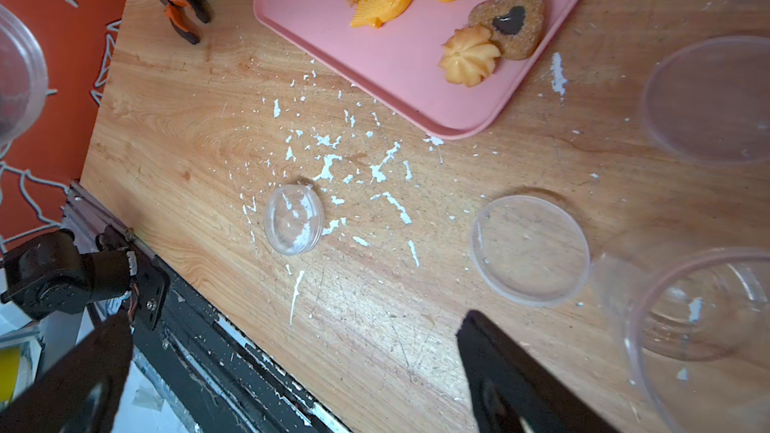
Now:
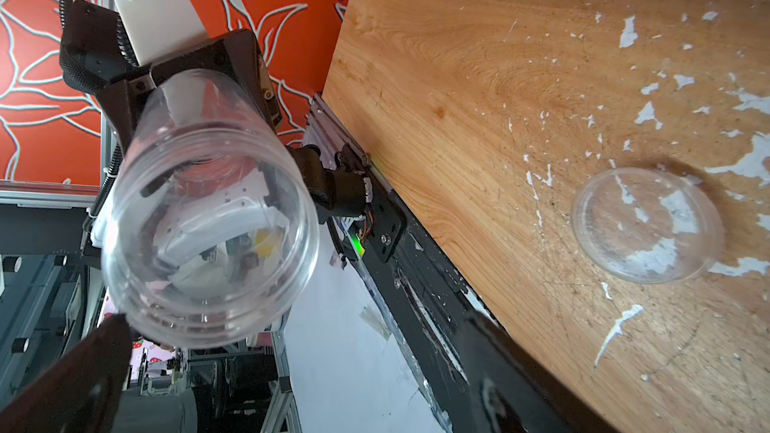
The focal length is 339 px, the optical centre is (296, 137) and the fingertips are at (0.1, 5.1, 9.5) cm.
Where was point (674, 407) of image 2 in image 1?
[323, 325]
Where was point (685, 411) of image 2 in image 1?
[326, 324]
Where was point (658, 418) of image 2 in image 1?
[318, 338]
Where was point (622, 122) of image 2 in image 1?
[281, 160]
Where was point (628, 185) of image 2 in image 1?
[288, 197]
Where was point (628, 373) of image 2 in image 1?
[304, 318]
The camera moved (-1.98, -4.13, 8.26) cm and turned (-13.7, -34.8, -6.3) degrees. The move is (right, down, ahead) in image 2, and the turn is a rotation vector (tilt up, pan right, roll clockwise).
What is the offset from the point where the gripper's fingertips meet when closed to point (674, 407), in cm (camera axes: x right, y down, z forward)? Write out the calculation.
In image 1: (323, 325)
Lens distortion: small
Without the rotation = (323, 325) rotated by (13.7, 34.8, 6.3) degrees = (533, 274)
Parallax in x = 533 − 674 = -141 px
Pixels from centre = 533 − 296 = 237 px
Depth = (focal length × move right − pixels from centre × move ahead) ÷ parallax = (339 × (-1.98) − 237 × 8.26) ÷ (-141) = (-671.22 − 1957.62) ÷ (-141) = -2628.84 ÷ (-141) = 18.6 cm
Right of the camera ≈ 20.8 cm
Down from the camera ≈ 13.8 cm
Offset = (right, down, depth) − fingertips = (20.8, 13.8, 18.6) − (0.1, 5.1, 9.5) = (20.7, 8.7, 9.1) cm
Between the fingers? no
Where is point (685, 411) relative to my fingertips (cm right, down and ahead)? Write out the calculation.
In image 1: (326, 324)
Lens distortion: small
Without the rotation = (326, 324) rotated by (13.7, 34.8, 6.3) degrees = (537, 274)
Parallax in x = 537 − 685 = -148 px
Pixels from centre = 537 − 296 = 241 px
Depth = (focal length × move right − pixels from centre × move ahead) ÷ parallax = (339 × (-1.98) − 241 × 8.26) ÷ (-148) = (-671.22 − 1990.66) ÷ (-148) = -2661.88 ÷ (-148) = 18.0 cm
Right of the camera ≈ 20.7 cm
Down from the camera ≈ 13.6 cm
Offset = (right, down, depth) − fingertips = (20.7, 13.6, 18.0) − (0.1, 5.1, 9.5) = (20.6, 8.5, 8.5) cm
Between the fingers? no
